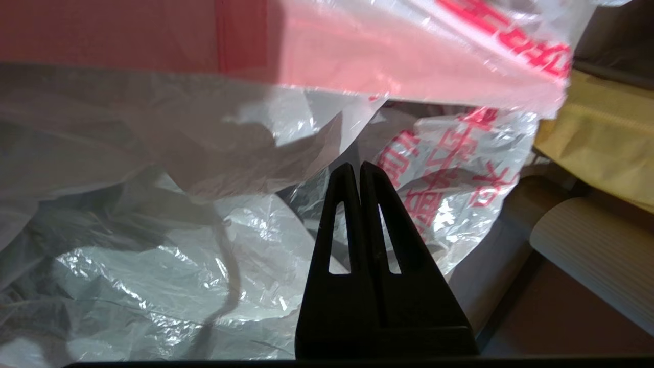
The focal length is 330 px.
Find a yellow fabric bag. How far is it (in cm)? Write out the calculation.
Position in the image: (596, 141)
Edges: (589, 184), (633, 87)
Apparent size = √((633 − 589)² + (184 − 87)²) = 107 px
Physical size ≈ 17.1 cm
Depth = focal length × physical size ÷ apparent size = 330 × 17.1 ÷ 107 = 52.7 cm
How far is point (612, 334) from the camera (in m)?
0.824
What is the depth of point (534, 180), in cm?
79.0
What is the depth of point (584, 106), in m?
0.576
